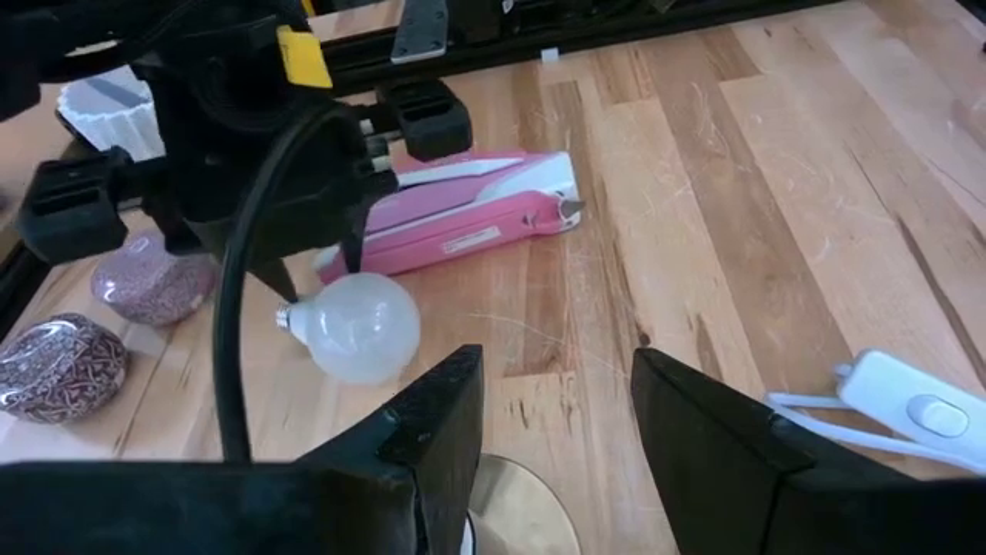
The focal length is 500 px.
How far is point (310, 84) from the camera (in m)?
0.169
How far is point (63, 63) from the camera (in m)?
0.151
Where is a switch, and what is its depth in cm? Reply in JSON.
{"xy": [925, 415], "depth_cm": 18.6}
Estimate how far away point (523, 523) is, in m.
0.220
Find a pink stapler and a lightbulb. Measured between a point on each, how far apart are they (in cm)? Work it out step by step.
Pink stapler: at (461, 224), depth ≈ 29.7 cm
Lightbulb: at (358, 322), depth ≈ 24.6 cm
Offset across the image ≈ 7.2 cm
Depth offset = 29.7 − 24.6 = 5.1 cm
Total distance = √(offset across the image² + depth offset²) = √(7.2² + 5.1²) = 8.8 cm
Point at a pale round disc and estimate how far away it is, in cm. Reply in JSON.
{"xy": [516, 517], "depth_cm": 22.2}
